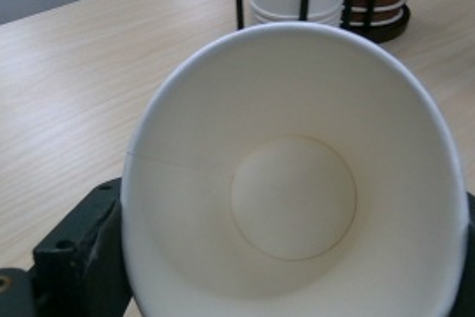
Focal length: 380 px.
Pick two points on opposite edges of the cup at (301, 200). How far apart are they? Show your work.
True size ≈ 7.3 cm
Opposite edges: (120, 200), (465, 200)
Apparent size = 465 − 120 = 345 px
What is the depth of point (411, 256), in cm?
8.5
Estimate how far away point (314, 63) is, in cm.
8.7
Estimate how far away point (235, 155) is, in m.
0.112
